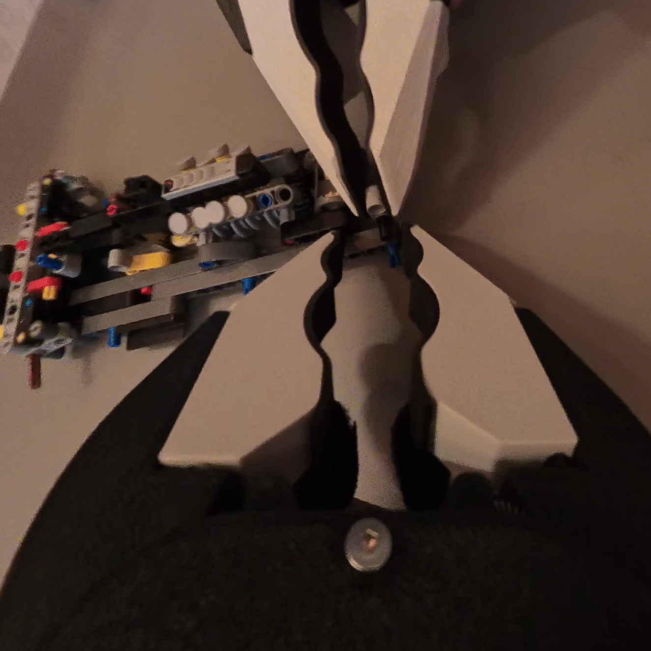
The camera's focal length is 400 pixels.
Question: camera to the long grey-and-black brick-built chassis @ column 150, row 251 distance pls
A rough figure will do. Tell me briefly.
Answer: It's 204 mm away.

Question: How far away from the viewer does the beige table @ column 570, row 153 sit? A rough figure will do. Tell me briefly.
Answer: Estimated at 136 mm.

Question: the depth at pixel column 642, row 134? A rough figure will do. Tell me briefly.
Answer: 126 mm.

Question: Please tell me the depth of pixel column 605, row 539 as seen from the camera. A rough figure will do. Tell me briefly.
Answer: About 54 mm from the camera.

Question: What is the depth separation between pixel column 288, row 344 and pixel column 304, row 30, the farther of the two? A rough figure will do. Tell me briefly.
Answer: I'd say 25 mm.

